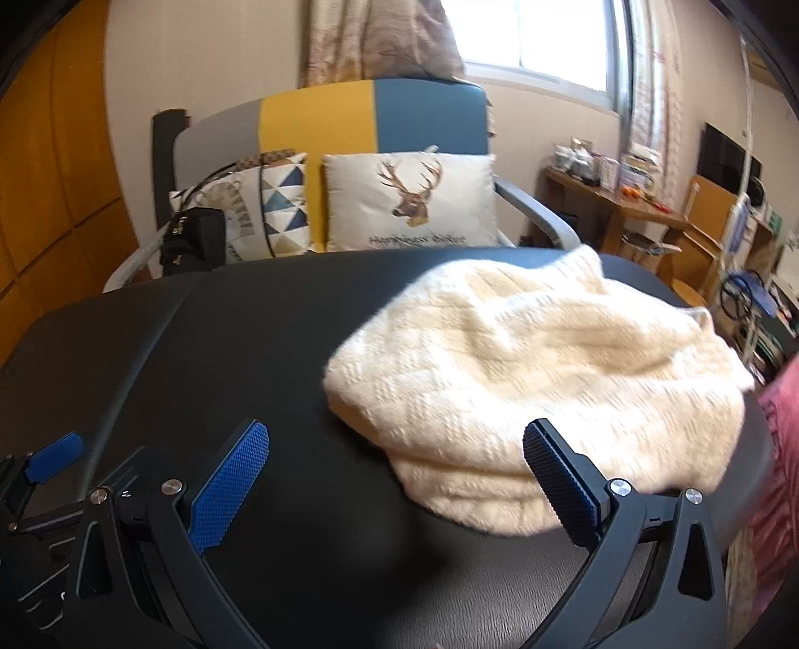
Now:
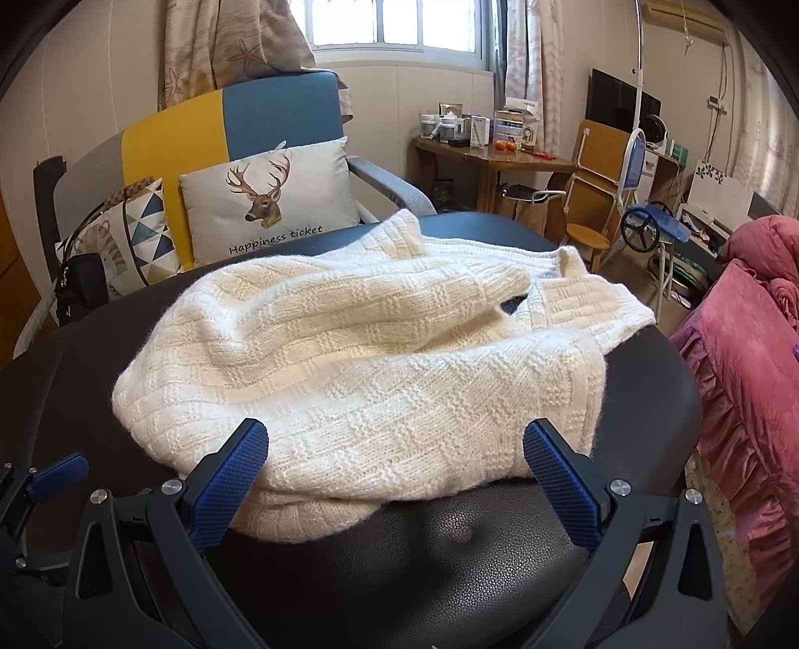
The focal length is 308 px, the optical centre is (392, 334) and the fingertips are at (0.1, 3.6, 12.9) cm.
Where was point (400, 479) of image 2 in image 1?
[640, 471]
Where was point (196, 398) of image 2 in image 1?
[471, 386]
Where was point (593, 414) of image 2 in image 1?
[732, 444]
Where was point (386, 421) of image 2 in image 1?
[633, 427]
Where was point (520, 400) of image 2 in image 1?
[702, 423]
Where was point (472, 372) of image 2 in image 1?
[679, 398]
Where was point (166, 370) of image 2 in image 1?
[430, 351]
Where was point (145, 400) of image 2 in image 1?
[402, 379]
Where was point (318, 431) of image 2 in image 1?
[592, 429]
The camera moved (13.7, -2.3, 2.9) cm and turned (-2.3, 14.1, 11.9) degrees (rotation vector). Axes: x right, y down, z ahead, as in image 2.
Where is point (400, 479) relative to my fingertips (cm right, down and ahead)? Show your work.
Match in image 1: (640, 471)
Lens distortion: too large to triangulate
Depth ≈ 15.1 cm
Right of the camera ≈ 0.4 cm
Down from the camera ≈ 7.7 cm
Offset = (right, down, depth) - fingertips = (0.4, 7.7, 15.1) - (0.1, 3.6, 12.9) = (0.3, 4.1, 2.2) cm
Between the fingers? no
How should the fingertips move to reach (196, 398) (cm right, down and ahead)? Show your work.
Match in image 1: (471, 386)
Lens distortion: too large to triangulate
Depth ≈ 17.1 cm
Right of the camera ≈ -13.0 cm
Down from the camera ≈ 4.2 cm
Offset = (right, down, depth) - fingertips = (-13.0, 4.2, 17.1) - (0.1, 3.6, 12.9) = (-13.1, 0.6, 4.2) cm
Between the fingers? no
